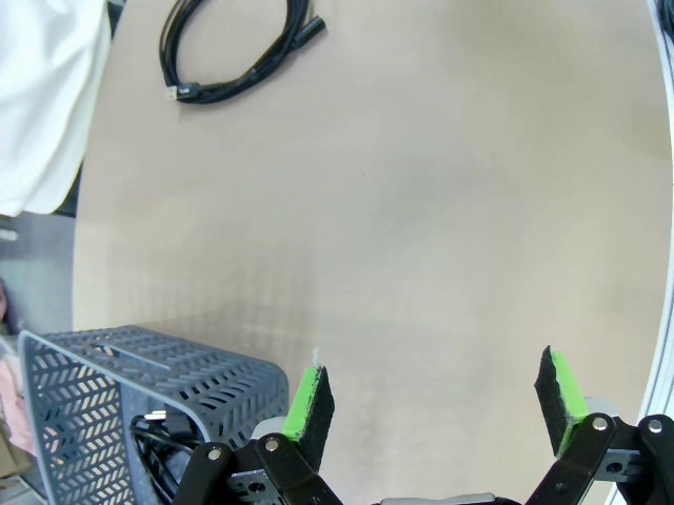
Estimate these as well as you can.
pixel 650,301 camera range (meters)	0.224
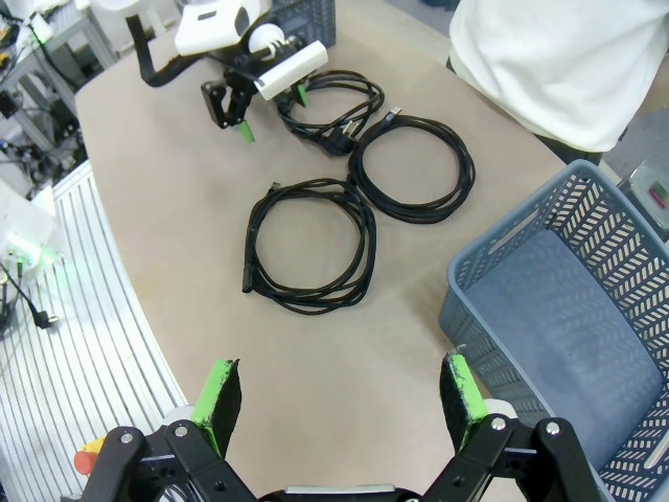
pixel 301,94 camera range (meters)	0.479
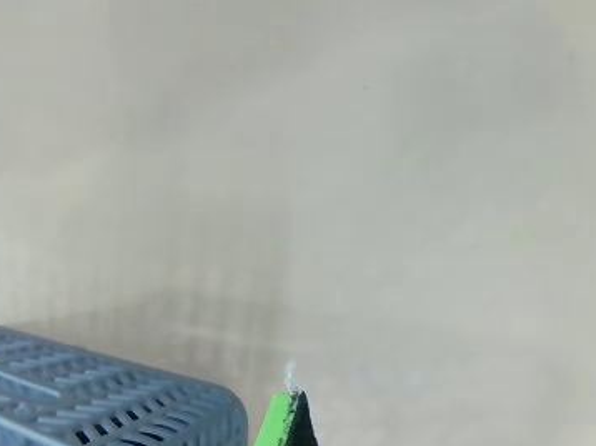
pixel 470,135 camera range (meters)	0.269
